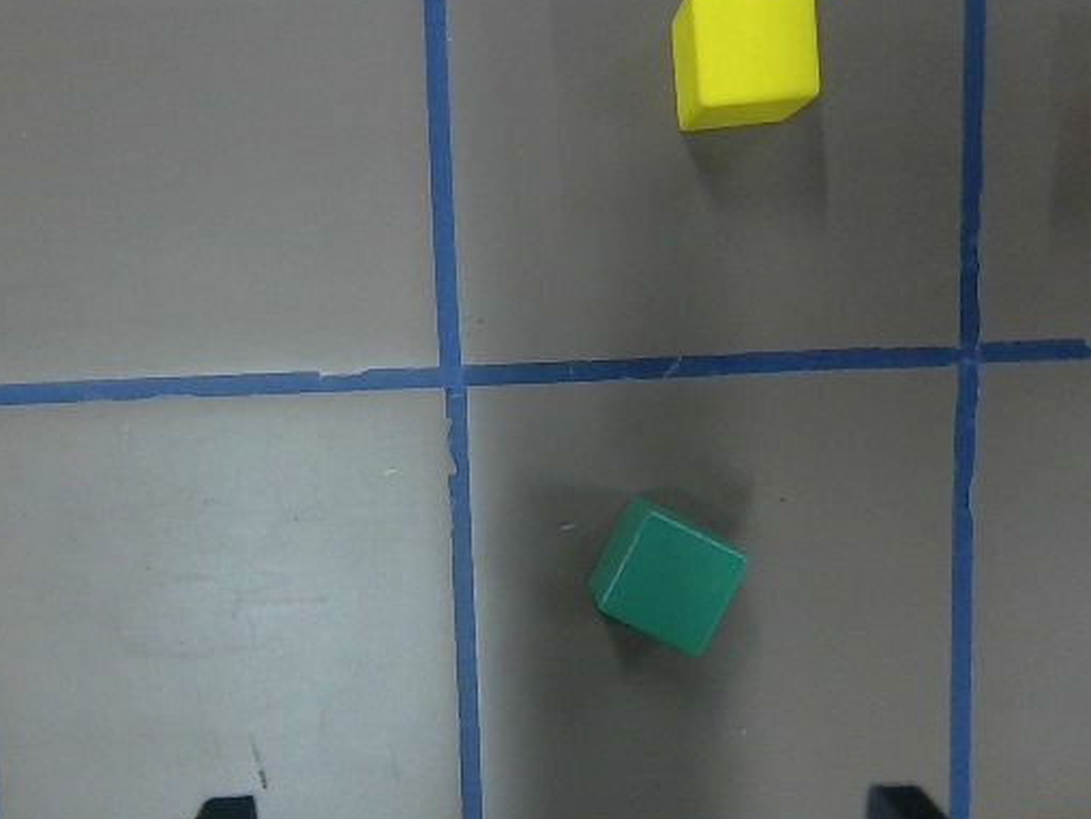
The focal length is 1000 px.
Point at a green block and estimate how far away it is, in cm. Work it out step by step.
Position in the image: (665, 579)
Opposite edges: (608, 547), (725, 605)
Size in the image = √((725 - 608)² + (605 - 547)²) = 131 px
Actual size ≈ 5.8 cm
Depth = focal length · actual size / size in the image = 1000 · 5.8 / 131 = 44.3 cm
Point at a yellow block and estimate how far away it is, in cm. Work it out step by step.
Position in the image: (744, 35)
Opposite edges: (673, 56), (815, 46)
Size in the image = √((815 - 673)² + (56 - 46)²) = 142 px
Actual size ≈ 6.0 cm
Depth = focal length · actual size / size in the image = 1000 · 6.0 / 142 = 42.3 cm
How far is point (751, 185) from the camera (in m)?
0.455
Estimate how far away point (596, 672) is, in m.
0.501
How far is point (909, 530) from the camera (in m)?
0.482
